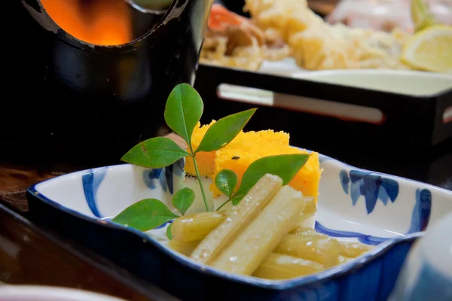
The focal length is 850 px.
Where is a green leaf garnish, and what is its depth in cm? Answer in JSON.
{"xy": [271, 168], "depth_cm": 30.6}
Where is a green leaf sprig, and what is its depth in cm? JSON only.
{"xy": [212, 141], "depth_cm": 32.5}
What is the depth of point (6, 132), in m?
0.376
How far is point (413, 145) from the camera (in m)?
0.451
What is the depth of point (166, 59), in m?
0.392
